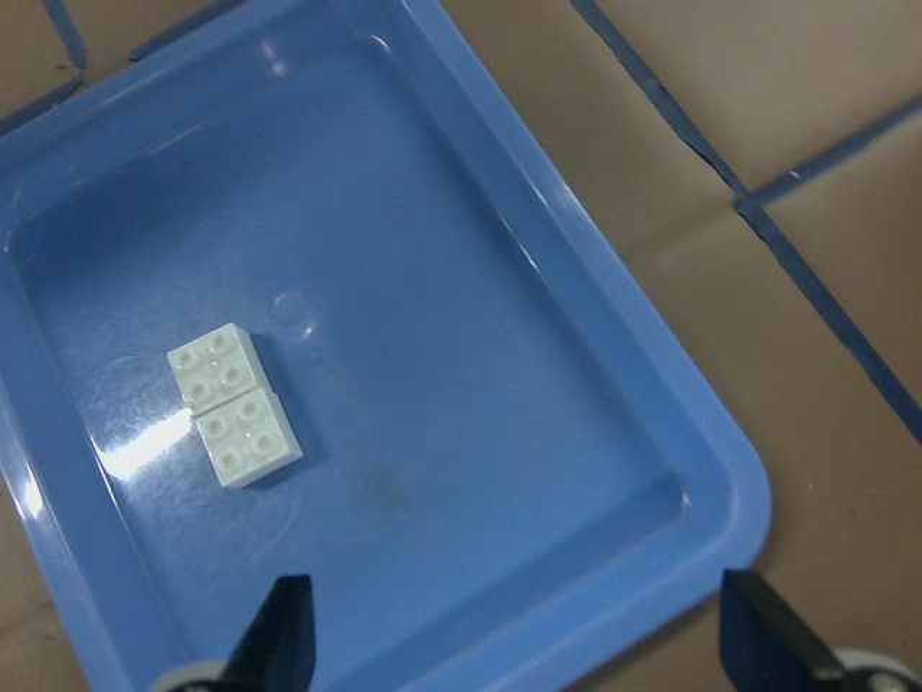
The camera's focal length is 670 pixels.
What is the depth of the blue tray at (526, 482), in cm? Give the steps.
Physical size ≈ 26.2 cm
Opposite edges: (34, 548), (600, 236)
Apparent size = √((600 - 34)² + (548 - 236)²) = 646 px
Distance from the camera = focal length × physical size / apparent size = 670 × 26.2 / 646 = 27.2 cm
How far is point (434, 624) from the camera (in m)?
0.276
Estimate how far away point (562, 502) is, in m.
0.284
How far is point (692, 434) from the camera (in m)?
0.263
